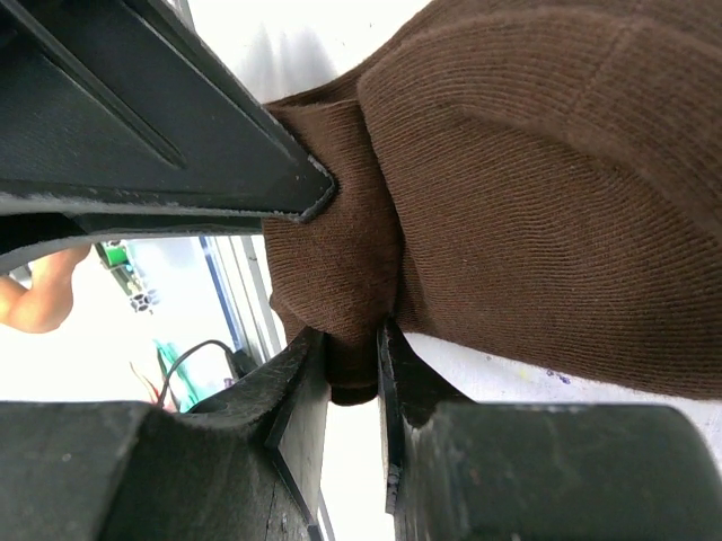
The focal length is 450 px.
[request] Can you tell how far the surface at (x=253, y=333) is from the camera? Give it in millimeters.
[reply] ~310 millimeters
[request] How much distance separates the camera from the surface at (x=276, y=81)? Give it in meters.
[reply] ~0.162 meters
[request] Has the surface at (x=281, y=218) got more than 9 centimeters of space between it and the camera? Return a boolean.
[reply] true
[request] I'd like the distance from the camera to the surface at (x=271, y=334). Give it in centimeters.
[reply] ~28.3 centimeters
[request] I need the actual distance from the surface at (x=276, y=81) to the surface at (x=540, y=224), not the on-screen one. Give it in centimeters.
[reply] ~11.6 centimeters
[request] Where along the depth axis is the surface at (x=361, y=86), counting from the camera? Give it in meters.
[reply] ~0.104 meters
